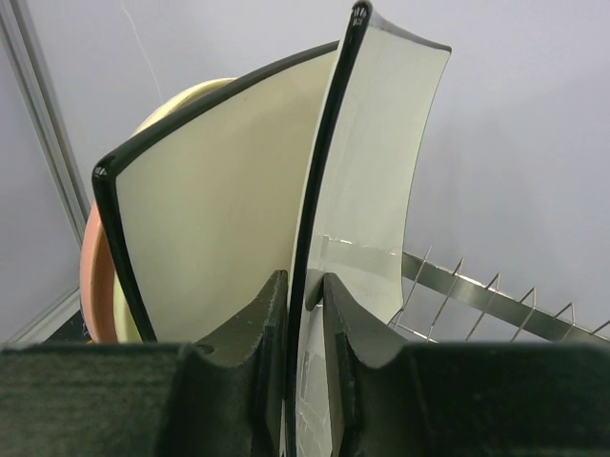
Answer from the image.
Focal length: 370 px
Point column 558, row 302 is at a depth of 18 inches.
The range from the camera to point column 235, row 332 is 3 inches.
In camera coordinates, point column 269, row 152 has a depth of 6 inches.
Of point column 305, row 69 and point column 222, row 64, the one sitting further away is point column 222, row 64.
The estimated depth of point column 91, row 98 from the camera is 21 inches.
